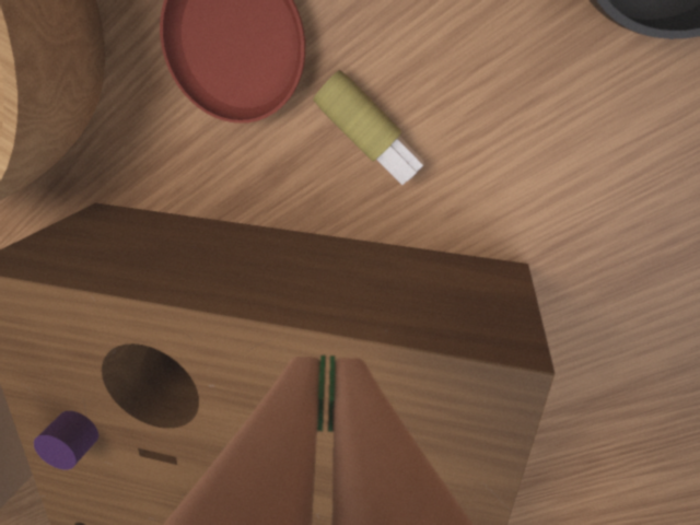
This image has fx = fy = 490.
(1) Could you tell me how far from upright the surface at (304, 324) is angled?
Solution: 1 degree
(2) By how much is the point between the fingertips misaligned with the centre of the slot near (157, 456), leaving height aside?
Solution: 12 cm
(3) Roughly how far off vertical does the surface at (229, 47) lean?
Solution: 90 degrees
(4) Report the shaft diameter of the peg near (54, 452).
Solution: 2 cm
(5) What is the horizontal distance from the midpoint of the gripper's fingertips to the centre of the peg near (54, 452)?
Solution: 15 cm
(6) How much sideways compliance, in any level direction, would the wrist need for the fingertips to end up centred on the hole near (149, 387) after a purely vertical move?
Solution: 10 cm
